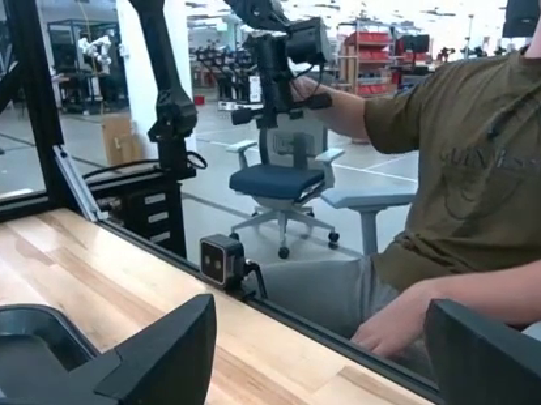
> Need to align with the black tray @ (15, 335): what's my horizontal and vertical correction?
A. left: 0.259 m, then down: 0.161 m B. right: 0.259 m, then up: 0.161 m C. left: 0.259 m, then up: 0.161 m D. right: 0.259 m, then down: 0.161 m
A
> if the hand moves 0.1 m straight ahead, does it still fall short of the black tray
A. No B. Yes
B
